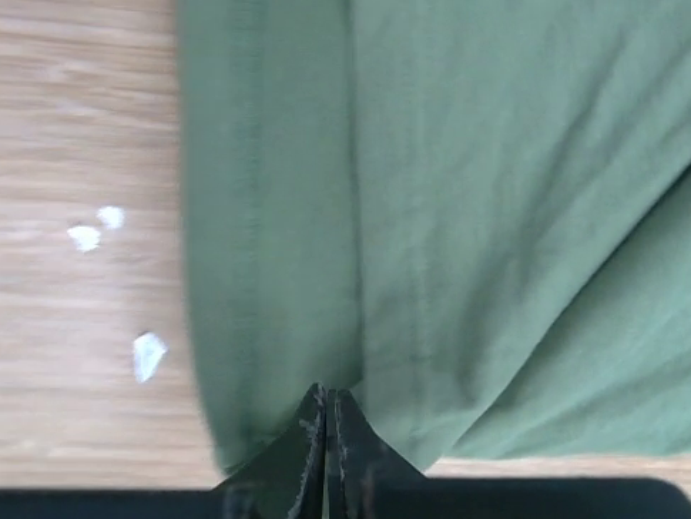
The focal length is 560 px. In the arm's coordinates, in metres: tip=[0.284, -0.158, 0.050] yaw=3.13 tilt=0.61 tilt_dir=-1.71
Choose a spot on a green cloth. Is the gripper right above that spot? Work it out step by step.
Green cloth: pixel (490, 210)
Spot straight below the gripper: (320, 360)
Error right in the picture ≈ 0.054 m
Error up in the picture ≈ 0.048 m
Picture right, in the arm's axes = (cos(yaw), sin(yaw)) = (cos(3.13), sin(3.13)) = (-1.000, 0.012)
Picture up, in the arm's axes = (-sin(yaw), cos(yaw)) = (-0.012, -1.000)
Move = error right × picture right + error up × picture up = 0.054 × (-1.000, 0.012) + 0.048 × (-0.012, -1.000) = (-0.055, -0.047) m
New position = tip + move = (0.284, -0.158) + (-0.055, -0.047) = (0.229, -0.205) m
Distance to move = √((-0.055)² + (-0.047)²) = 0.072 m
Lined up (within 0.02 m)? 0.072 ≥ 0.02, so no
